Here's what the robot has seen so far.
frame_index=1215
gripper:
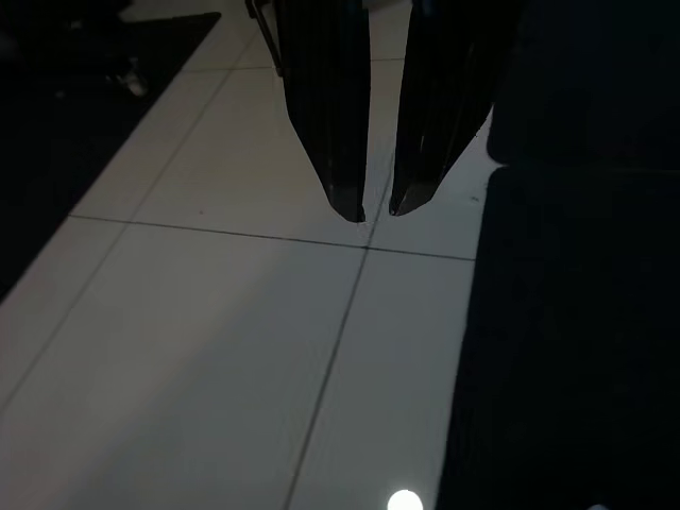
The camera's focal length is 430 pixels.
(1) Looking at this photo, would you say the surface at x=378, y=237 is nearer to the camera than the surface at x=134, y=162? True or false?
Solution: True
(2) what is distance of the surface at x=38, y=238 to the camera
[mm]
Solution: 865 mm
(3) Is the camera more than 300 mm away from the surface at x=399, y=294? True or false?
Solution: True
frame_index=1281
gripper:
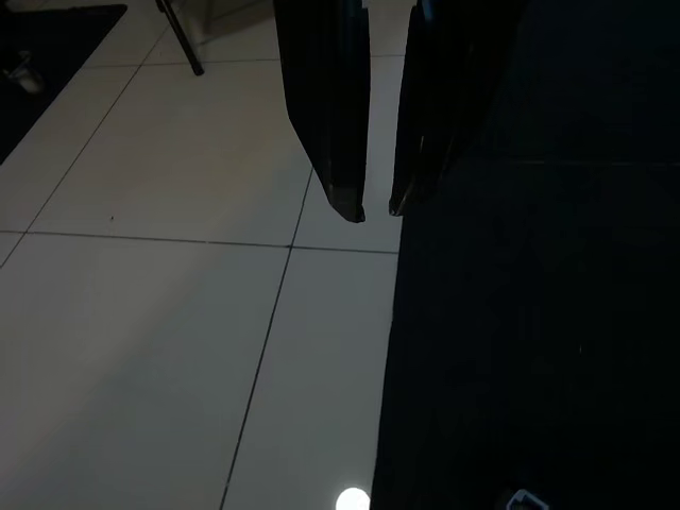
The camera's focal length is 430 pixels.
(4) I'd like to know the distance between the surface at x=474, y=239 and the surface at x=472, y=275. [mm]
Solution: 54 mm
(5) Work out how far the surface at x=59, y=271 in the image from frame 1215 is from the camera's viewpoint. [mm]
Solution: 814 mm
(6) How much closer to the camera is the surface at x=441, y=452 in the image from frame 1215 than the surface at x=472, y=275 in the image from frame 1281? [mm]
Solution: 76 mm
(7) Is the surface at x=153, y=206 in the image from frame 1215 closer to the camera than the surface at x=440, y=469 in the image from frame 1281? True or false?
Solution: False
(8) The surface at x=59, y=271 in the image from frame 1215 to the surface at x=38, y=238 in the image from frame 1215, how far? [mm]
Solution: 111 mm
